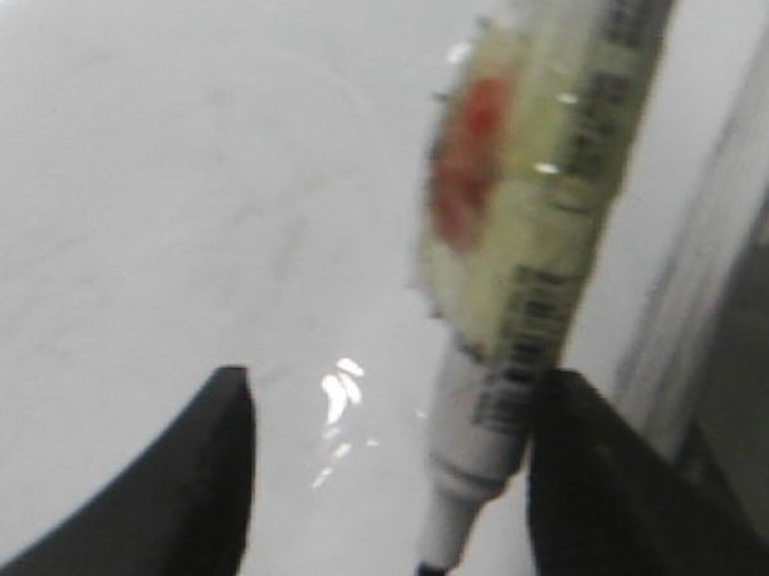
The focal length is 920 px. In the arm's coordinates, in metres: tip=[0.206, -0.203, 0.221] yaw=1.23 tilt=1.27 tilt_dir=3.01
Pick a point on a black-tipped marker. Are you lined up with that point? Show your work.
Black-tipped marker: at (428, 575)
Where the gripper would land if lowered vertically: (442, 483)
Gap right in the picture ≈ -0.013 m
Gap up in the picture ≈ -0.002 m
Picture right, in the arm's axes = (cos(yaw), sin(yaw)) = (cos(1.23), sin(1.23)) = (0.334, 0.942)
Picture up, in the arm's axes = (-sin(yaw), cos(yaw)) = (-0.942, 0.334)
Move = gap right × picture right + gap up × picture up = -0.013 × (0.334, 0.942) + (-0.002) × (-0.942, 0.334) = (-0.002, -0.013) m
Goal = tip + move = (0.206, -0.203) + (-0.002, -0.013) = (0.204, -0.216) m
Distance to move = √((-0.002)² + (-0.013)²) = 0.013 m
Lined up (within 0.02 m)? 0.013 < 0.02, so yes
